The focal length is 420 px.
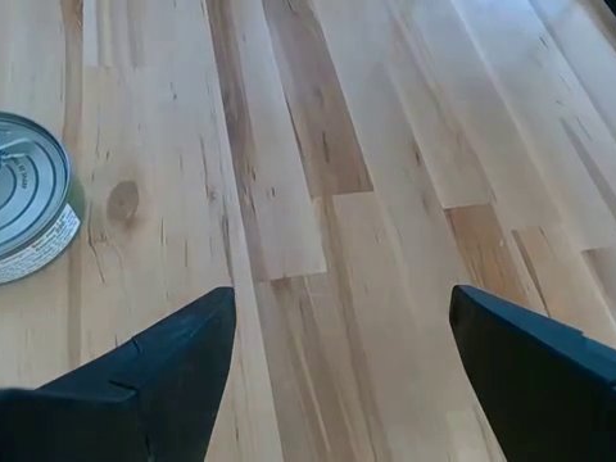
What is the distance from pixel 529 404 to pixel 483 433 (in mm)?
170

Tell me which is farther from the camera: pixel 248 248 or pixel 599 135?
pixel 599 135

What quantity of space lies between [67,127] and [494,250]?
279 millimetres

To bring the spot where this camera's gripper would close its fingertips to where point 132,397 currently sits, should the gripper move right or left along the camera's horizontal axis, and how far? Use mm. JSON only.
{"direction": "left", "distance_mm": 36}

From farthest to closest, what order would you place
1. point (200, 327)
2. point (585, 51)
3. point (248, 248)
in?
point (585, 51) > point (248, 248) > point (200, 327)

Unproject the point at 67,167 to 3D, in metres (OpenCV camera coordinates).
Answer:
(-0.121, -0.032, 0.209)

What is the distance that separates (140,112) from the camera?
0.268 meters

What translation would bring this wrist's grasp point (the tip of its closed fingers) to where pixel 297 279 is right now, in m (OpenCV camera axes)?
(-0.017, 0.009, 0.128)

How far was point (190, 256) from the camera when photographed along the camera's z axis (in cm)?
23.2

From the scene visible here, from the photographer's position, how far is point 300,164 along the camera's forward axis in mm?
272

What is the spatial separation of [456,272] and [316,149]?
0.394 ft

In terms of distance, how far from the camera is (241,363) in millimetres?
212

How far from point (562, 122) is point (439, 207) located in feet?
0.499

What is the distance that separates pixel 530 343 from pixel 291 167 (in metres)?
0.212

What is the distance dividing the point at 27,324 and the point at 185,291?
7.6 cm

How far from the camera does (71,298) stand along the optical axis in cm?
21.1

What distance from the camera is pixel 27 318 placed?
20.3 centimetres

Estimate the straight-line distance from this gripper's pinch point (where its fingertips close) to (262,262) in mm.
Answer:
134

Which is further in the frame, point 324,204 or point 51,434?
point 324,204

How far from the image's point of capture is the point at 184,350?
7.3 cm

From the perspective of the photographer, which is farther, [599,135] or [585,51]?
[585,51]

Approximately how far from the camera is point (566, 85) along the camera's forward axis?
14.04 inches

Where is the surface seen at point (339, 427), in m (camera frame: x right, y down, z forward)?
(0.016, 0.098, 0.207)

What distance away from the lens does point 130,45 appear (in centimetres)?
29.1

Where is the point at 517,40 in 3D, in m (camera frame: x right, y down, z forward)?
(0.190, -0.173, 0.373)

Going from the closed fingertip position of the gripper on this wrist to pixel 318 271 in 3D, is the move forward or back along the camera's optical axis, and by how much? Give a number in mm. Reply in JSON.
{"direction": "forward", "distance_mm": 133}

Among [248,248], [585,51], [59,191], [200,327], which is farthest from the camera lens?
[585,51]
